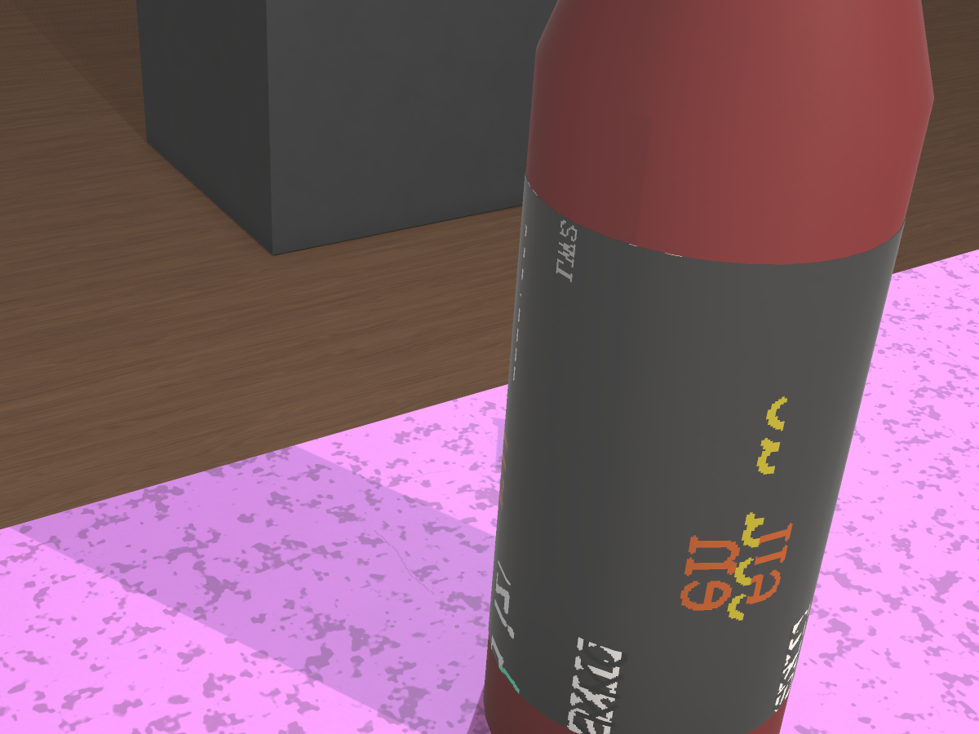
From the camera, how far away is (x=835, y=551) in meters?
0.248

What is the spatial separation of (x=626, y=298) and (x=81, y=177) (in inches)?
92.83

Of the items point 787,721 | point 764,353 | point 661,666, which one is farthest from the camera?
point 787,721

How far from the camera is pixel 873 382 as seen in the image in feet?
1.006

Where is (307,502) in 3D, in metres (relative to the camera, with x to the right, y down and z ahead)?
(-0.036, 0.027, 0.251)

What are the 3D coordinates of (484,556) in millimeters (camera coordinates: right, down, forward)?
(-1, 36, 240)

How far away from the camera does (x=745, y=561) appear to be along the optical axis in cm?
16.5

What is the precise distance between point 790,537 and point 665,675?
0.026 m

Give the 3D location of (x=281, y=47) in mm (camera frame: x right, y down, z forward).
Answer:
(-317, -488, 1946)

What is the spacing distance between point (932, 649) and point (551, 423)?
0.336 ft

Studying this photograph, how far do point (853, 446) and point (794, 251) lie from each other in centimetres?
15.0

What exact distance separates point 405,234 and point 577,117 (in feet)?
6.861

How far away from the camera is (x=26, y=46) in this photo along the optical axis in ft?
9.888

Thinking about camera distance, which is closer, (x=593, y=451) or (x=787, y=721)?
(x=593, y=451)

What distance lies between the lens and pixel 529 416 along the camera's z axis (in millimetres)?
168

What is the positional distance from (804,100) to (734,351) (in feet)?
0.098

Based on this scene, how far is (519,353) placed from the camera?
169 mm

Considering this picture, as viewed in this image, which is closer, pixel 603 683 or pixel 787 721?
pixel 603 683

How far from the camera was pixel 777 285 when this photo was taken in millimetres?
144

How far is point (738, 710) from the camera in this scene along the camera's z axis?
0.180 m

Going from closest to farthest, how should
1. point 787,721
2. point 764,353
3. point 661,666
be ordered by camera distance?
1. point 764,353
2. point 661,666
3. point 787,721

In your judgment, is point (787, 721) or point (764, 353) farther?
point (787, 721)

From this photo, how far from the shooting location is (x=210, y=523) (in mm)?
243
